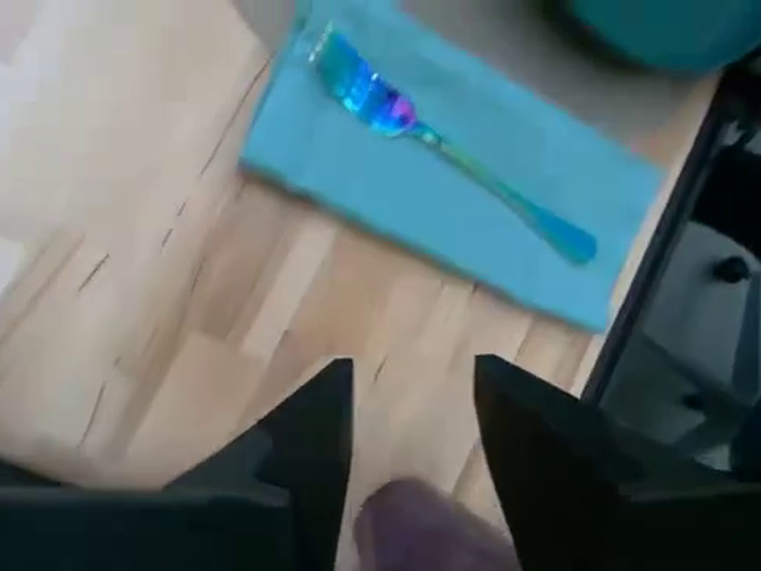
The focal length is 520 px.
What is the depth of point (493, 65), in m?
0.311
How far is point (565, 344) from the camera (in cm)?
32.4
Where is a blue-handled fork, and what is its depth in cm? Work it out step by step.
Pixel: (381, 105)
Edges: (314, 46), (583, 264)
Size in pixels = √((583 - 314)² + (264 - 46)²) = 346 px
Actual size ≈ 20.1 cm
Depth = focal length × actual size / size in pixels = 520 × 20.1 / 346 = 30.2 cm
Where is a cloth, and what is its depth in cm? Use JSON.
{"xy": [370, 175], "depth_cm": 27.7}
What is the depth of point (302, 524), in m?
0.059
